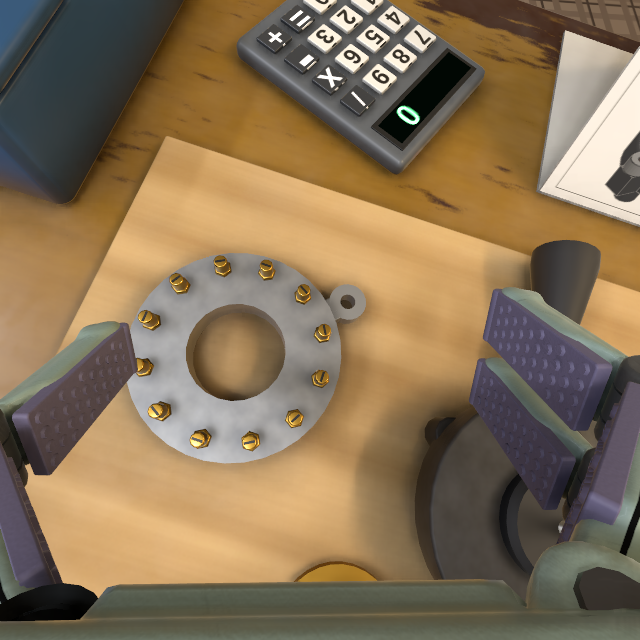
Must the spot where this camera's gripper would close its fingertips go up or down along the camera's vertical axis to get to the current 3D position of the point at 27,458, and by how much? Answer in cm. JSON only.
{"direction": "down", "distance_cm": 2.4}

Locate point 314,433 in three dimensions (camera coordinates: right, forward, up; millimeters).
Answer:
(-4, 246, -73)

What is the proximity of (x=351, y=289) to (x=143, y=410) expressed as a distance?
0.488 ft

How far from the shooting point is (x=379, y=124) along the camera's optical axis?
0.990ft

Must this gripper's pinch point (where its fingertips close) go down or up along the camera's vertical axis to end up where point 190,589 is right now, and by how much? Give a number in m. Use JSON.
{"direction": "down", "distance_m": 0.018}

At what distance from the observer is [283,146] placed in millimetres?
311

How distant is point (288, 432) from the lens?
0.225m

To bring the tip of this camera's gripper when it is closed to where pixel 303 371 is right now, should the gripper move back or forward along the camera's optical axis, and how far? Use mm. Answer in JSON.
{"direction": "forward", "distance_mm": 105}

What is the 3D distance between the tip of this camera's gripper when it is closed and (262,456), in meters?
0.117

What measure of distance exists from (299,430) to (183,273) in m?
0.122

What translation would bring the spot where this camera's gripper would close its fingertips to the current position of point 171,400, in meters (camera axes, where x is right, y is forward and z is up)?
(-0.083, 0.092, -0.037)

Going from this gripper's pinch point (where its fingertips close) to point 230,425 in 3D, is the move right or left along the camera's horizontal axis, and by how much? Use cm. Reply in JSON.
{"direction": "left", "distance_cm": 4.9}

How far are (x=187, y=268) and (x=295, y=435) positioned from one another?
4.90 inches

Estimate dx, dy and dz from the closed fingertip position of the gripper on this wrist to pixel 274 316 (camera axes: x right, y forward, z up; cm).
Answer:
(-2.5, 11.2, 1.2)

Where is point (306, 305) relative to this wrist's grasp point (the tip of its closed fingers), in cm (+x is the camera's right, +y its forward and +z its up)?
(-0.5, 11.6, 1.9)

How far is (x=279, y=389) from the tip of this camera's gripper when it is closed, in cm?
10.8

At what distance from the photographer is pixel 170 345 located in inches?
9.07

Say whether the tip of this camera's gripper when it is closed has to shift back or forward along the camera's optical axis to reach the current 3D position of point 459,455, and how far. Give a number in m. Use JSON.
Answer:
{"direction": "forward", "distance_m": 0.082}

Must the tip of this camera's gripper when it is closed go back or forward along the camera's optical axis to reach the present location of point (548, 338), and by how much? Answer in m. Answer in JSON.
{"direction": "back", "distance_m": 0.034}

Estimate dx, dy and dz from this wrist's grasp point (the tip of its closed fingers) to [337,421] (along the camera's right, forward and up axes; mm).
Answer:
(15, 119, -57)
